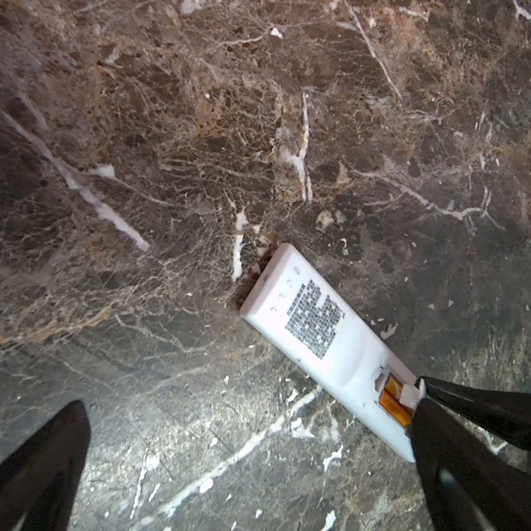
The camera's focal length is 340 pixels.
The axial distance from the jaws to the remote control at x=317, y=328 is 95 millimeters.
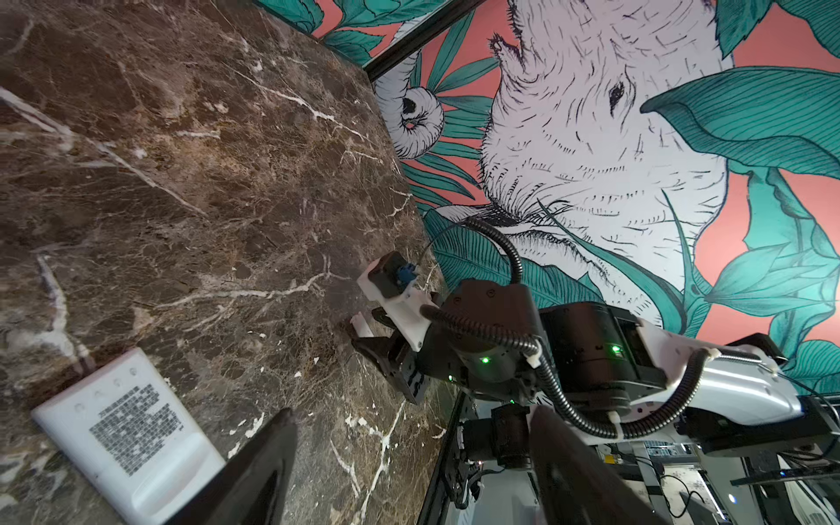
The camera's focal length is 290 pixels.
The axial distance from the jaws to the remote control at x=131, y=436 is 54 millimeters.
